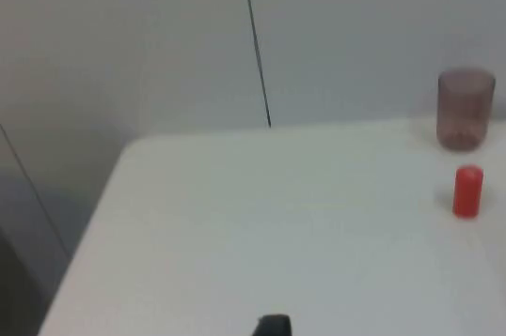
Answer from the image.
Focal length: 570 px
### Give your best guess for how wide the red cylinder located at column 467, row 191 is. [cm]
Around 2.9 cm.

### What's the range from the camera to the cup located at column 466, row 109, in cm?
Around 73.9 cm.

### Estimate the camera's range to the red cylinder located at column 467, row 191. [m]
Around 0.650 m.

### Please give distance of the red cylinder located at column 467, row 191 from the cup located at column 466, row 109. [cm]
Around 14.1 cm.

